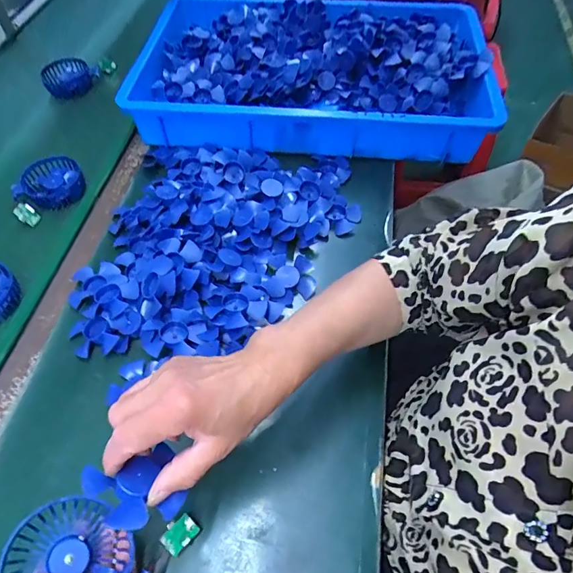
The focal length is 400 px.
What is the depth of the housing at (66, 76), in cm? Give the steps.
Endpoints: (40, 77), (99, 77)
Actual span: about 11.3 cm
Span in the image = 99 - 40 = 59 px
Distance from the camera = focal length * actual span / span in the image = 400 * 11.3 / 59 = 76.6 cm
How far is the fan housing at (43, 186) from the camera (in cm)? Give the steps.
Endpoints: (11, 188), (86, 188)
Actual span: about 11.5 cm
Span in the image = 86 - 11 = 75 px
Distance from the camera = focal length * actual span / span in the image = 400 * 11.5 / 75 = 61.3 cm
